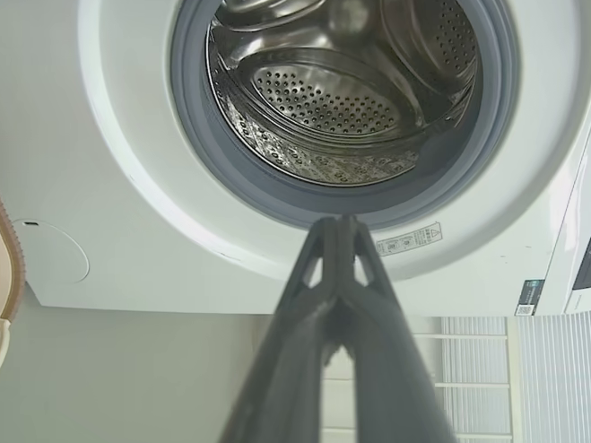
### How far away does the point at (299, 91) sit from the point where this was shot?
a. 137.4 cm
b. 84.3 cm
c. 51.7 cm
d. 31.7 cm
b. 84.3 cm

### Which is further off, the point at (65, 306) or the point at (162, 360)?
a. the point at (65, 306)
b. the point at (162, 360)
b. the point at (162, 360)

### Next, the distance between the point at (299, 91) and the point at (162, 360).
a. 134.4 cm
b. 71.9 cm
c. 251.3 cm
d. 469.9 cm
b. 71.9 cm

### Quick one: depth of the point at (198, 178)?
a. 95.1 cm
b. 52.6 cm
b. 52.6 cm

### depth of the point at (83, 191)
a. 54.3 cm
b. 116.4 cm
a. 54.3 cm

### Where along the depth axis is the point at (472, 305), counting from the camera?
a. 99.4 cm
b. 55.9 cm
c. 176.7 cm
b. 55.9 cm

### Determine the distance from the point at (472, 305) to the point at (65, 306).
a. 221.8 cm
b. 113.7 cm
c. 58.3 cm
c. 58.3 cm

